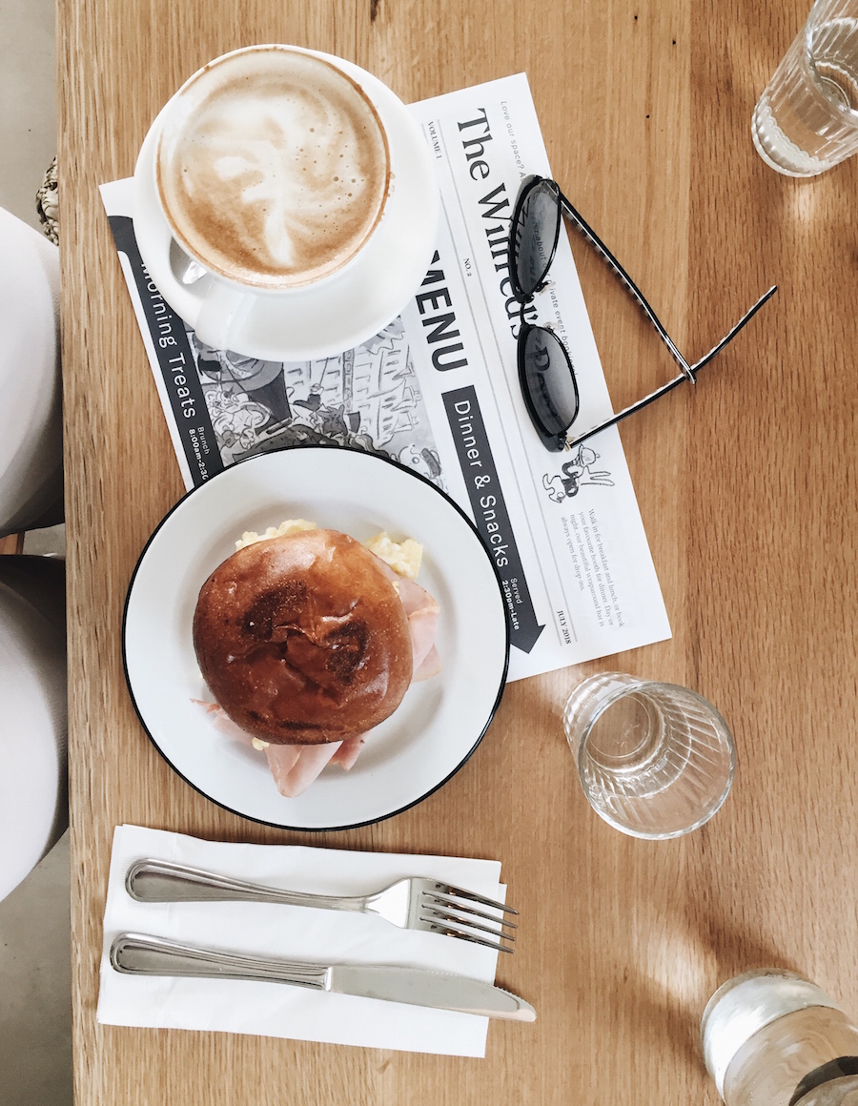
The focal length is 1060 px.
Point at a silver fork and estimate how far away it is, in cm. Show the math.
Position in the image: (384, 903)
Edge pixels: (125, 876), (513, 923)
Span in the image = √((513 - 125)² + (923 - 876)²) = 391 px
Real span ≈ 19.5 cm
Distance = focal length × real span / span in the image = 1060 × 19.5 / 391 = 52.9 cm
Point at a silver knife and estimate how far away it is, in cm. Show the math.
Position in the image: (319, 976)
Edge pixels: (111, 951), (532, 1007)
Span in the image = √((532 - 111)² + (1007 - 951)²) = 425 px
Real span ≈ 21.1 cm
Distance = focal length × real span / span in the image = 1060 × 21.1 / 425 = 52.6 cm
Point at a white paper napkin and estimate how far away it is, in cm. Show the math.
Position in the image: (293, 945)
Edge pixels: (104, 925), (496, 965)
Span in the image = √((496 - 104)² + (965 - 925)²) = 394 px
Real span ≈ 19.8 cm
Distance = focal length × real span / span in the image = 1060 × 19.8 / 394 = 53.3 cm
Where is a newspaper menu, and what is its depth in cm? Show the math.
Position in the image: (447, 398)
Edge pixels: (129, 180), (668, 636)
Span in the image = √((668 - 129)² + (636 - 180)²) = 706 px
Real span ≈ 35.6 cm
Distance = focal length × real span / span in the image = 1060 × 35.6 / 706 = 53.5 cm
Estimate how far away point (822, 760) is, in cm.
53.4
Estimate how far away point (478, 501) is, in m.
0.536
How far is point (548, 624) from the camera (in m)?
0.537
